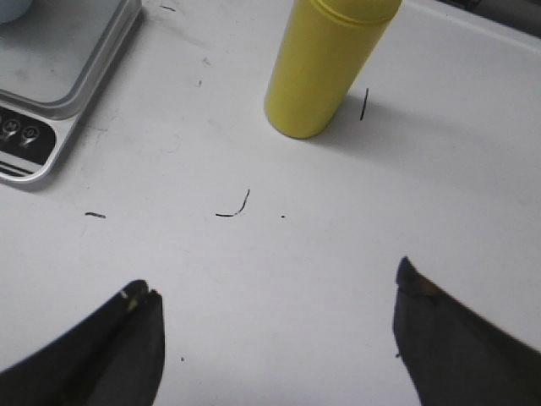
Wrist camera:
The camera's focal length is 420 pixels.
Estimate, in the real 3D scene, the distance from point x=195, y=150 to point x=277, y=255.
roughly 113 mm
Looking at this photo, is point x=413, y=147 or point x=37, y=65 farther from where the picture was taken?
point x=413, y=147
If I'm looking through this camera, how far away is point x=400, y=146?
roughly 397 mm
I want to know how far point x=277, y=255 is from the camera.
roughly 336 mm
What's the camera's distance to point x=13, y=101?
roughly 311 mm
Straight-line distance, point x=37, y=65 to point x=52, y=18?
roughly 45 mm
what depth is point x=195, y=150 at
roughly 355 mm
